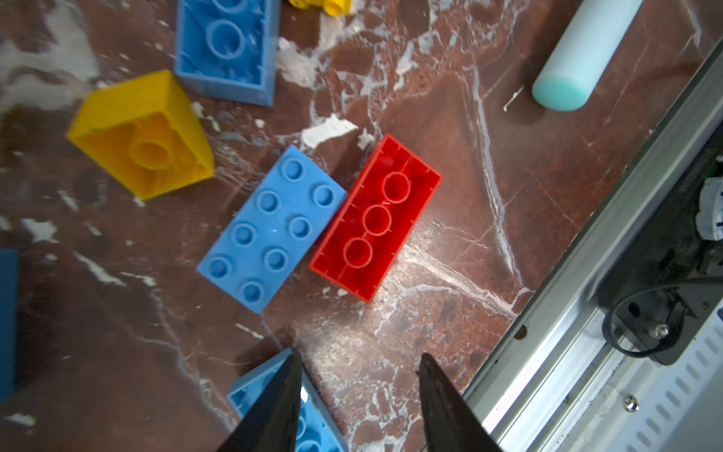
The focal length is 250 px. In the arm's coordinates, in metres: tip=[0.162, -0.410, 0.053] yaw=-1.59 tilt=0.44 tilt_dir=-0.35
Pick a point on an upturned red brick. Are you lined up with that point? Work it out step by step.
Upturned red brick: pixel (375, 219)
Spot straight below the gripper: (345, 321)
Error right in the image ~ 0.012 m
Error up in the image ~ 0.052 m
Image right, in the arm's axes = (cos(yaw), sin(yaw)) = (cos(-1.59), sin(-1.59)) = (-0.019, -1.000)
Image up, in the arm's axes = (-sin(yaw), cos(yaw)) = (1.000, -0.019)
Move = error right * image right + error up * image up = 0.012 * (-0.019, -1.000) + 0.052 * (1.000, -0.019) = (0.052, -0.013) m
Target = tip + move = (0.162, -0.410) + (0.052, -0.013) = (0.214, -0.423) m
Length of the move = sqrt(0.052**2 + (-0.013)**2) = 0.054 m
Lined up (within 0.02 m)? 0.054 >= 0.02, so no
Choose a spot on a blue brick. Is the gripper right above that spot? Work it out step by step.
Blue brick: pixel (272, 229)
Spot straight below the gripper: (345, 321)
Error right in the image ~ -0.033 m
Error up in the image ~ 0.048 m
Image right, in the arm's axes = (cos(yaw), sin(yaw)) = (cos(-1.59), sin(-1.59)) = (-0.019, -1.000)
Image up, in the arm's axes = (-sin(yaw), cos(yaw)) = (1.000, -0.019)
Move = error right * image right + error up * image up = -0.033 * (-0.019, -1.000) + 0.048 * (1.000, -0.019) = (0.049, 0.032) m
Target = tip + move = (0.162, -0.410) + (0.049, 0.032) = (0.211, -0.378) m
Length of the move = sqrt(0.049**2 + 0.032**2) = 0.059 m
Lined up (within 0.02 m)? 0.059 >= 0.02, so no
